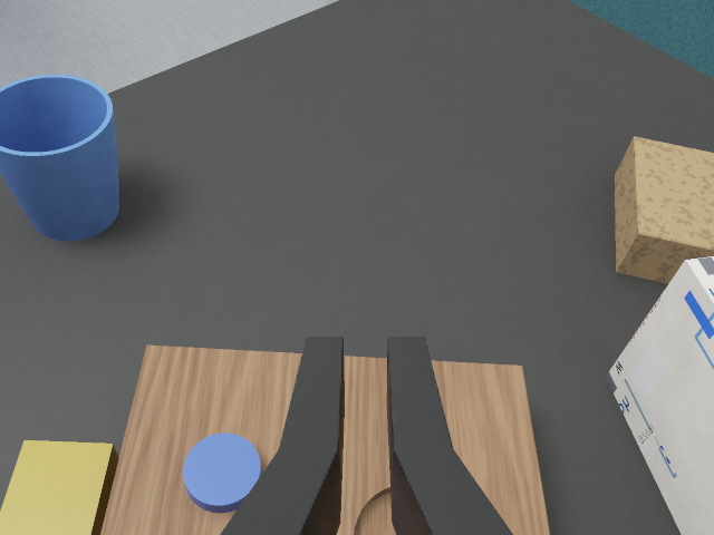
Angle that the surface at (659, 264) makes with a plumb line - 0 deg
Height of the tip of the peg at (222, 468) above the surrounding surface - 0.6 centimeters
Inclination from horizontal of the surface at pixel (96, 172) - 84 deg
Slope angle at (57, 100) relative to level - 84 deg
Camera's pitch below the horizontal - 50 deg
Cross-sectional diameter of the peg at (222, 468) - 2.5 centimeters
